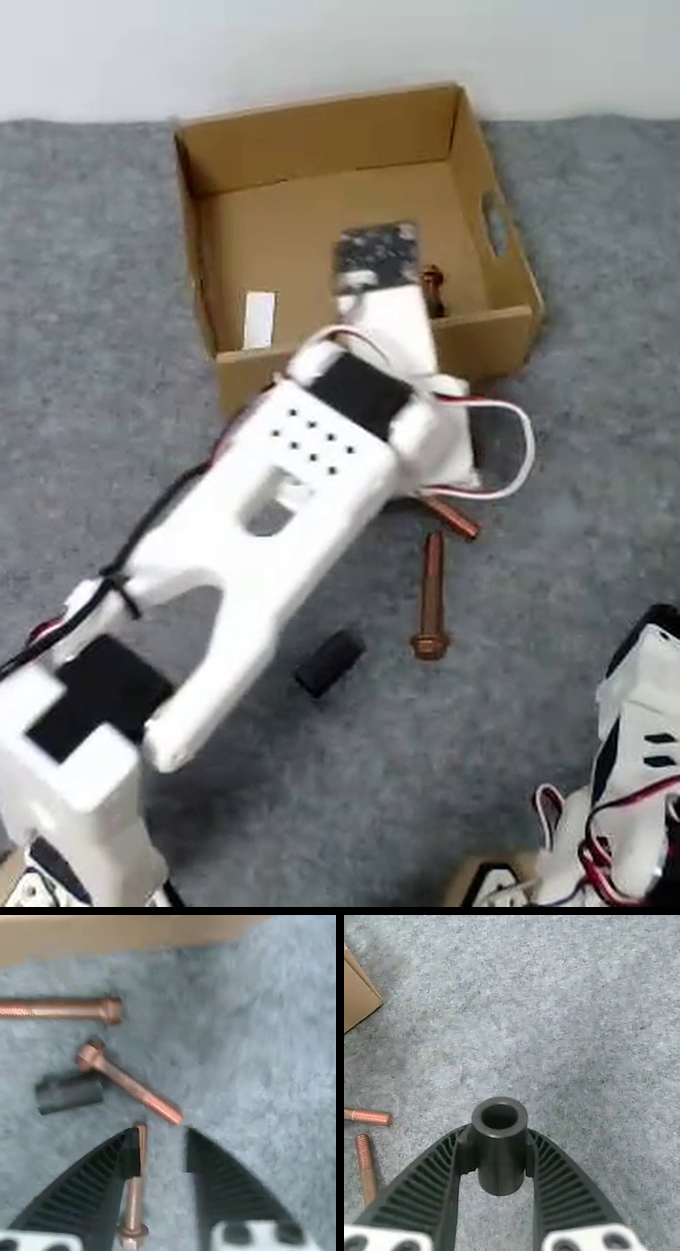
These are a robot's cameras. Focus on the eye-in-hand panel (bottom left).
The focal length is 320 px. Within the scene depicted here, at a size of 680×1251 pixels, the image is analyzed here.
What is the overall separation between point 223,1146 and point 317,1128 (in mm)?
74

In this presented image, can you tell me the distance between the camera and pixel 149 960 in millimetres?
185

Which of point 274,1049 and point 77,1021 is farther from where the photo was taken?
point 274,1049

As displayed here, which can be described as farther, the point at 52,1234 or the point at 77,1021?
the point at 77,1021

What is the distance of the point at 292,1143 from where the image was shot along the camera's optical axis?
22.8cm

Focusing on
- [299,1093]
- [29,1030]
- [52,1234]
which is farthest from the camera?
[299,1093]

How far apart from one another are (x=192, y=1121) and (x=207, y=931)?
11.0 centimetres

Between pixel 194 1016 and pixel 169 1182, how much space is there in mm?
107

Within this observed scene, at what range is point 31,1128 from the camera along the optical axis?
17.6 centimetres

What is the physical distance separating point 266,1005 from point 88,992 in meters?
0.113

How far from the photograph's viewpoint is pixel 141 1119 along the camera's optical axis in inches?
7.63

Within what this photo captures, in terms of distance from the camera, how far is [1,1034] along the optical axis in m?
0.167

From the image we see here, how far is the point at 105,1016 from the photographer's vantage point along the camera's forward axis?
0.551ft

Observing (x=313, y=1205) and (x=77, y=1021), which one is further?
(x=313, y=1205)

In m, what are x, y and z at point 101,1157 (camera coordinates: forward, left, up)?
(0.110, 0.023, -0.026)

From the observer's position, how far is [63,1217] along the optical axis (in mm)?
83

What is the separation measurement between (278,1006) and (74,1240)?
18.9 cm

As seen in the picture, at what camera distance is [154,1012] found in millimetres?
189

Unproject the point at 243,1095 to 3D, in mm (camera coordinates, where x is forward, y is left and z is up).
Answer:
(212, -51, -8)

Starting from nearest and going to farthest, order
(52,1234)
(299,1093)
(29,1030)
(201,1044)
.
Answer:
(52,1234) → (29,1030) → (201,1044) → (299,1093)

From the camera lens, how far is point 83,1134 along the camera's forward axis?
7.28 inches

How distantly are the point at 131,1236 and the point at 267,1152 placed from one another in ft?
0.350

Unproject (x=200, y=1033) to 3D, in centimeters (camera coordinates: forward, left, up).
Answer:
(19.8, -2.0, 3.1)
